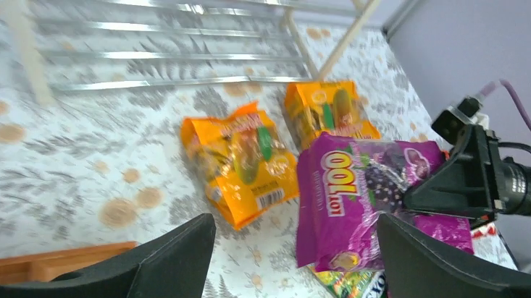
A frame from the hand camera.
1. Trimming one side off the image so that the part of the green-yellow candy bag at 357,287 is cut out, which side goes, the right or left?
Right
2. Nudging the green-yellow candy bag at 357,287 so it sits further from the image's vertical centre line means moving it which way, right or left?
Right
